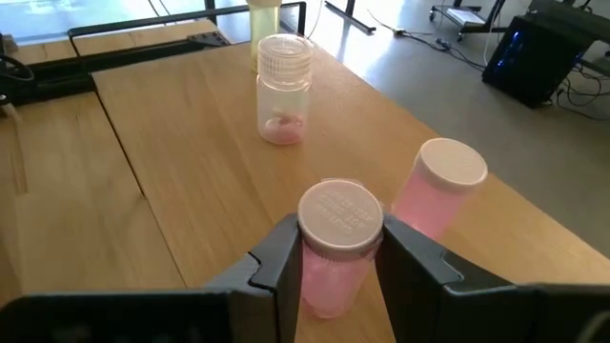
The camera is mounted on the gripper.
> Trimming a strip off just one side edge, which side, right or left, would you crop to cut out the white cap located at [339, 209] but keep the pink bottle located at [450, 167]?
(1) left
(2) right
1
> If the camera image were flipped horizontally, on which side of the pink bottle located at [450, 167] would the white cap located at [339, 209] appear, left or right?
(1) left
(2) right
2
